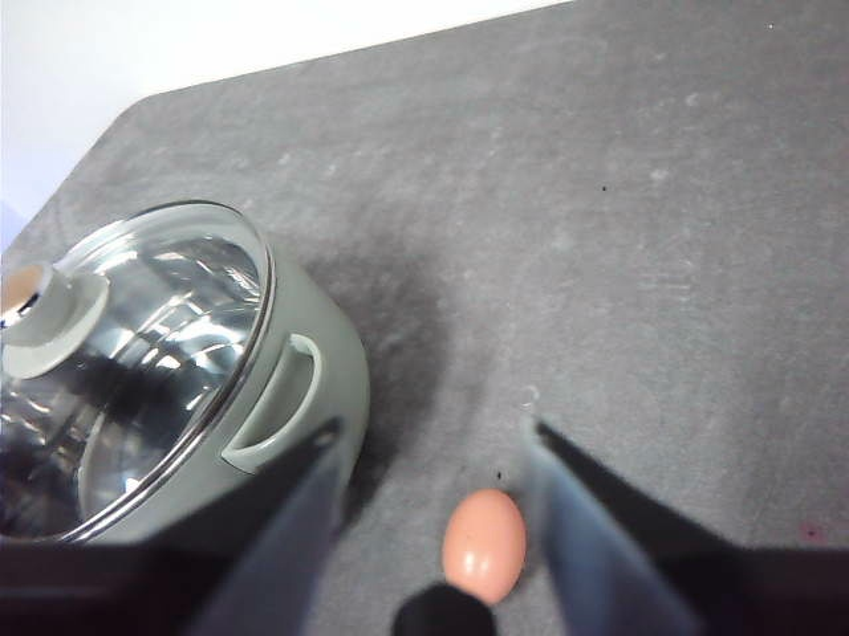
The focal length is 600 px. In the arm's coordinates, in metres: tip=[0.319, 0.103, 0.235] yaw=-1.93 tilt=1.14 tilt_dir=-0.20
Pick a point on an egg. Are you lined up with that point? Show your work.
Egg: at (484, 543)
Where the gripper would land if it went straight down: below the picture
Offset right in the picture ≈ -0.038 m
Offset up in the picture ≈ 0.049 m
Picture right, in the arm's axes = (cos(yaw), sin(yaw)) = (cos(-1.93), sin(-1.93)) = (-0.352, -0.936)
Picture up, in the arm's axes = (-sin(yaw), cos(yaw)) = (0.936, -0.352)
Move = offset right × picture right + offset up × picture up = -0.038 × (-0.352, -0.936) + 0.049 × (0.936, -0.352) = (0.059, 0.018) m
Goal = tip + move = (0.319, 0.103) + (0.059, 0.018) = (0.378, 0.121) m
Distance to move = √(0.059² + 0.018²) = 0.062 m
Lined up (within 0.02 m)? 0.062 ≥ 0.02, so no
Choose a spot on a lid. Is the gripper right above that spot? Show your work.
Lid: at (130, 334)
Where the gripper would land if it went straight down: below the picture
Offset right in the picture ≈ -0.279 m
Offset up in the picture ≈ 0.213 m
Picture right, in the arm's axes = (cos(yaw), sin(yaw)) = (cos(-1.93), sin(-1.93)) = (-0.352, -0.936)
Picture up, in the arm's axes = (-sin(yaw), cos(yaw)) = (0.936, -0.352)
Move = offset right × picture right + offset up × picture up = -0.279 × (-0.352, -0.936) + 0.213 × (0.936, -0.352) = (0.298, 0.186) m
Goal = tip + move = (0.319, 0.103) + (0.298, 0.186) = (0.617, 0.289) m
Distance to move = √(0.298² + 0.186²) = 0.351 m
Lined up (within 0.02 m)? 0.351 ≥ 0.02, so no
